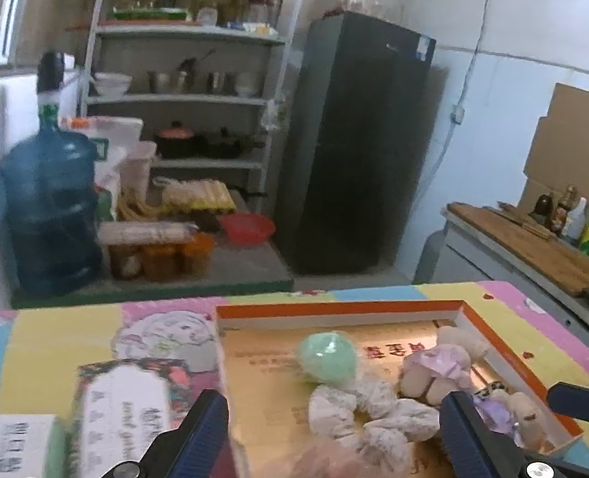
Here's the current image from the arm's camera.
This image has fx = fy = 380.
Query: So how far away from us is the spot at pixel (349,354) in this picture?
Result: 29.6cm.
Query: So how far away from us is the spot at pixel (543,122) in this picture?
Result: 137.4cm.
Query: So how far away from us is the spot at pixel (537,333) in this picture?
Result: 44.1cm.
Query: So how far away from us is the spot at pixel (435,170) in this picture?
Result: 207.8cm.
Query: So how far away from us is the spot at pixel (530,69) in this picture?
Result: 142.3cm.
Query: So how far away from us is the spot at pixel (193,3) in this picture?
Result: 176.7cm.
